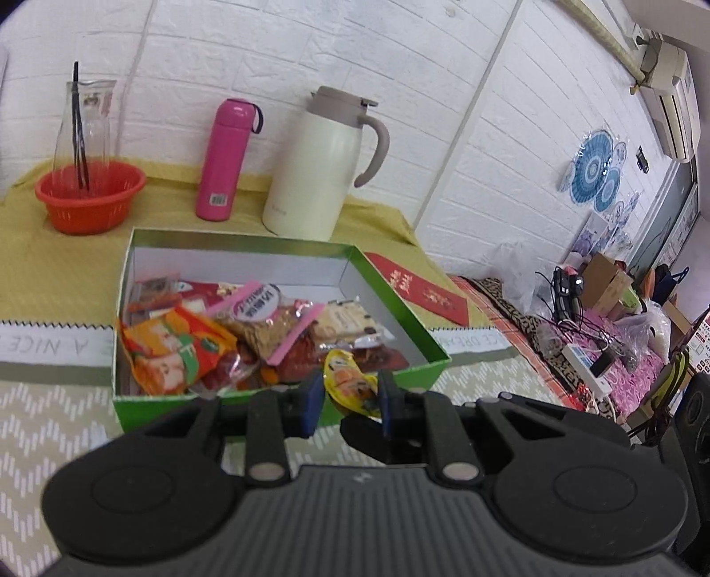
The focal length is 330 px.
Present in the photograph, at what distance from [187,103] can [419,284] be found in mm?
519

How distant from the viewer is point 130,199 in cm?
37.5

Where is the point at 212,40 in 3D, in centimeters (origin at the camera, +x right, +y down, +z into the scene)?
(-24.7, -41.0, 37.1)

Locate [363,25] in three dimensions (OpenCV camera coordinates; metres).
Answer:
(-0.004, -0.486, 0.450)

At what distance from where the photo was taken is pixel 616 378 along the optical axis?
0.832 metres

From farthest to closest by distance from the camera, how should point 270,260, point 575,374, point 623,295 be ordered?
point 623,295
point 575,374
point 270,260

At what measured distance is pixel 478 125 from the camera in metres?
0.681

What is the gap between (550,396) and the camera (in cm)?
44.3

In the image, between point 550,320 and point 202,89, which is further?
point 550,320

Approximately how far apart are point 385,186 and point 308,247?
1.201ft

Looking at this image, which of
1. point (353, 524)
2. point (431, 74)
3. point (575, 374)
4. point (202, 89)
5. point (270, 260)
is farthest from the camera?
point (575, 374)

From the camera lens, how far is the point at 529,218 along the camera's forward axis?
983 mm

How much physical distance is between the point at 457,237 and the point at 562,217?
529 mm

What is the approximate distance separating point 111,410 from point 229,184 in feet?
1.298

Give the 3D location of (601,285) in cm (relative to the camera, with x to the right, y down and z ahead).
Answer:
(107.4, -4.4, 123.0)

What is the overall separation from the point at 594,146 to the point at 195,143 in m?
1.237

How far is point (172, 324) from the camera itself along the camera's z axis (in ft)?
0.761

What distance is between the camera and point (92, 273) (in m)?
0.287

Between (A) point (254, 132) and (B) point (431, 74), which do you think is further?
(B) point (431, 74)

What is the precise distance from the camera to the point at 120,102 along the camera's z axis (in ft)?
1.177

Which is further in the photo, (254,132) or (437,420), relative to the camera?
(254,132)

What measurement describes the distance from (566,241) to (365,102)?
1.111 metres

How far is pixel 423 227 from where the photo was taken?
0.817 meters
